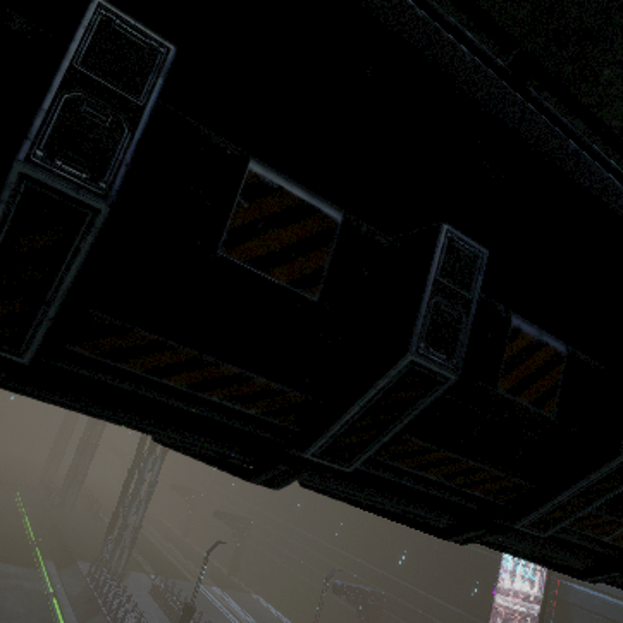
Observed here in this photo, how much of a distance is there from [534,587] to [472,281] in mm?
28716

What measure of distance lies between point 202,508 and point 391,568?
28.9 m

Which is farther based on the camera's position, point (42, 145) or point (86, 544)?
point (86, 544)

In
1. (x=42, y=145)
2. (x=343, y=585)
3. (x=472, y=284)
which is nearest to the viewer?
(x=42, y=145)

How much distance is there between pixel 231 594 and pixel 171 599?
10.3 metres

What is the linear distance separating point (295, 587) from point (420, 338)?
42978mm

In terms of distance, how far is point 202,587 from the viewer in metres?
39.8

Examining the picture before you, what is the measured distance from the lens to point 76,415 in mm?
65863

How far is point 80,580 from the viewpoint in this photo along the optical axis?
3330 centimetres

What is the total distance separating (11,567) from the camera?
33.9 metres

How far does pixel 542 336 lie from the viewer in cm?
253

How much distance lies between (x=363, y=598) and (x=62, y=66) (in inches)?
1381

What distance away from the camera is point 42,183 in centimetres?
135

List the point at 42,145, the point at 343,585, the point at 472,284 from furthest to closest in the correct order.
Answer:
1. the point at 343,585
2. the point at 472,284
3. the point at 42,145

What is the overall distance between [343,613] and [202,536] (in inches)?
950

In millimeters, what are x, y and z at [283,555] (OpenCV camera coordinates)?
(-2285, 18896, 42248)

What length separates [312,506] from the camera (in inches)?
1655

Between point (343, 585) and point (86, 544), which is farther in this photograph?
point (86, 544)

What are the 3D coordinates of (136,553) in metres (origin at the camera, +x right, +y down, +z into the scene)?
(-14.25, 19.59, 43.48)

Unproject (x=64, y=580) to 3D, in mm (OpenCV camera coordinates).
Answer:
(-15834, 17184, 33937)

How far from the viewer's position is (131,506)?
115 feet

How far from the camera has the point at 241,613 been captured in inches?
1444
